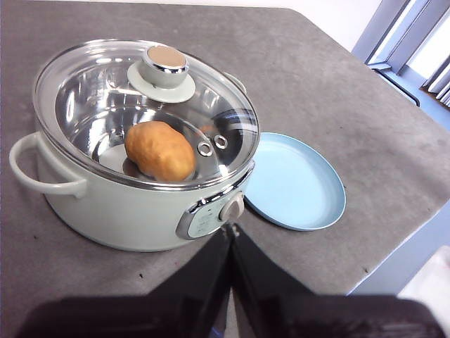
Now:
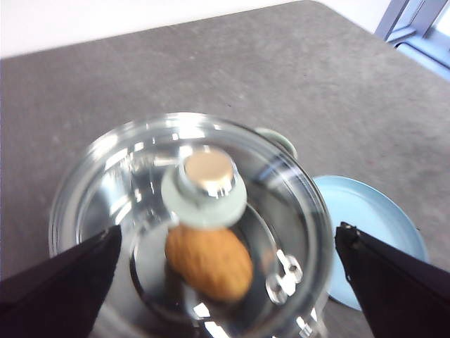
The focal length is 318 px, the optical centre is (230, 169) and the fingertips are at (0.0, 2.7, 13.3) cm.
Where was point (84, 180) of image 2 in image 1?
[71, 68]
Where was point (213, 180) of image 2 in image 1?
[168, 66]
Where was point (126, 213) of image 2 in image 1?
[102, 116]
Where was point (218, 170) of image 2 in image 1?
[173, 60]
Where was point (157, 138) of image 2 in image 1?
[132, 58]
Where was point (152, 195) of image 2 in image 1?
[124, 111]
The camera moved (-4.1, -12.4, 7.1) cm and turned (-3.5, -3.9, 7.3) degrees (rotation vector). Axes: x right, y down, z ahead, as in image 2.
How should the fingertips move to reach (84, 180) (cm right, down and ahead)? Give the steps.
In image 1: (71, 68)
Lens distortion: small
Without the rotation = (71, 68) rotated by (3.5, 3.9, -7.3) degrees = (82, 69)
Shift in y = 69 − 180 = -111 px
Pixels from centre = 69 − 169 = -100 px
Depth = (focal length × move down − pixels from centre × move ahead) / shift = (318 × (-12.4) − (-100) × 7.1) / (-111) = (-3943.2 − (-710)) / (-111) = -3233.2 / (-111) = 29.1 cm
Right of the camera ≈ -13.2 cm
Down from the camera ≈ 1.0 cm
Offset = (right, down, depth) − fingertips = (-13.2, 1.0, 29.1) − (0.0, 2.7, 13.3) = (-13.2, -1.7, 15.8) cm
Would the fingertips close on that exact spot? no
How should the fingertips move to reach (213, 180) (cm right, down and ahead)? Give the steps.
In image 1: (168, 66)
Lens distortion: small
Without the rotation = (168, 66) rotated by (3.5, 3.9, -7.3) degrees = (175, 53)
Shift in y = 53 − 180 = -127 px
Pixels from centre = 53 − 169 = -116 px
Depth = (focal length × move down − pixels from centre × move ahead) / shift = (318 × (-12.4) − (-116) × 7.1) / (-127) = (-3943.2 − (-823.6)) / (-127) = -3119.6 / (-127) = 24.6 cm
Right of the camera = (x − centre x) × depth / focal length = (213 − 230) × 24.6 / 318 = -1.3 cm
Down from the camera = (y − centre y) × depth / focal length = (180 − 169) × 24.6 / 318 = 0.9 cm
Offset = (right, down, depth) − fingertips = (-1.3, 0.9, 24.6) − (0.0, 2.7, 13.3) = (-1.3, -1.8, 11.3) cm
Would the fingertips close on that exact spot? no
